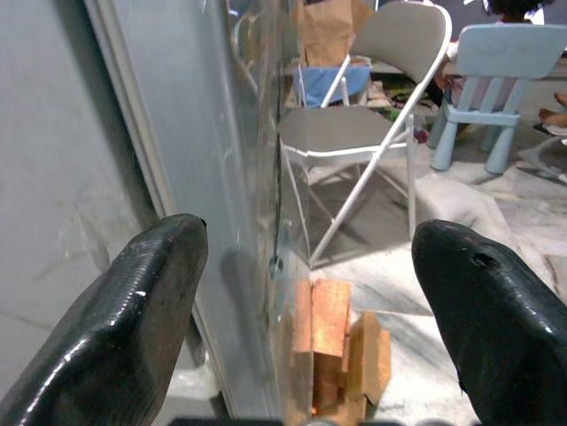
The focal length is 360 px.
The additional distance from the camera to point (x=225, y=265), beyond point (x=135, y=141), is 4 cm.
Between point (x=242, y=252) and point (x=236, y=283), the distance is 2 cm.
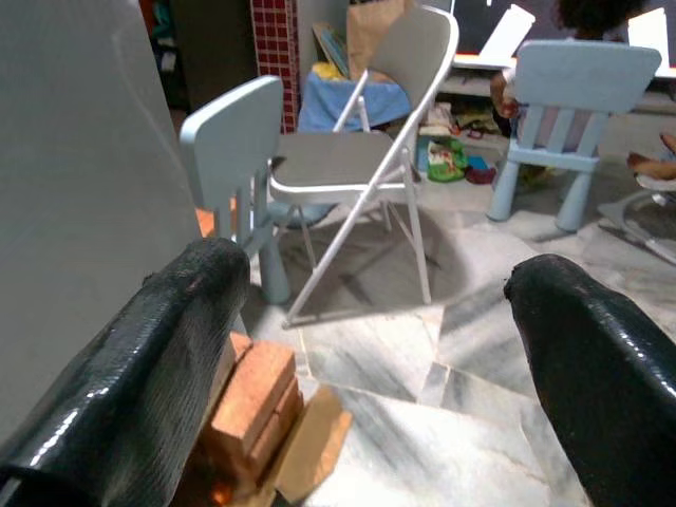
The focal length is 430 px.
The additional distance from the camera to point (x=279, y=376), beyond point (x=141, y=313), is 74 cm.
Between point (x=330, y=316) and point (x=448, y=368), the distance is 34 cm.
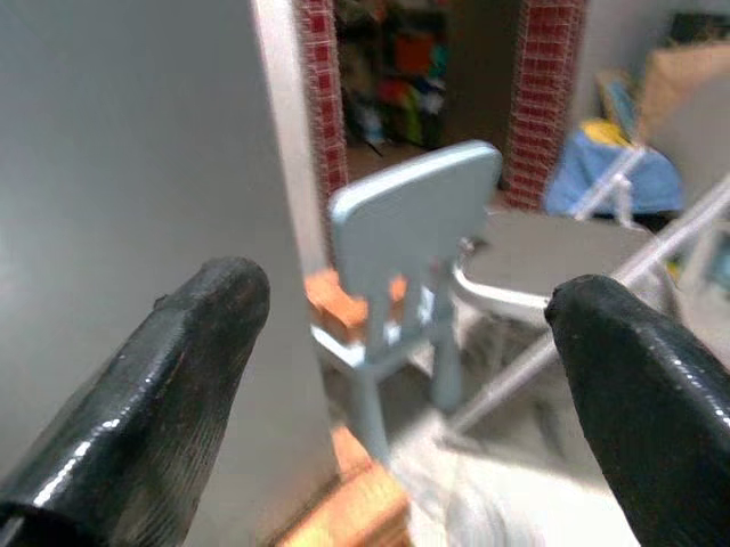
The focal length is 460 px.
The additional distance from the camera to point (x=459, y=227), beyond point (x=240, y=41), is 42 cm.
Between point (x=459, y=227) and point (x=240, y=41), the distance is 52 cm.
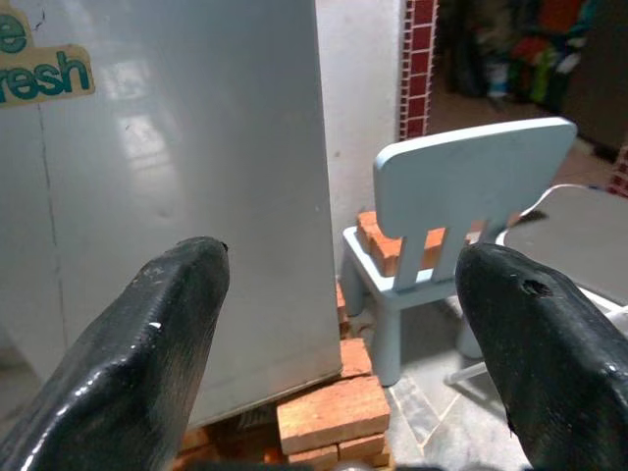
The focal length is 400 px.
Between point (x=442, y=404) and point (x=334, y=317), the distance is 41 cm.
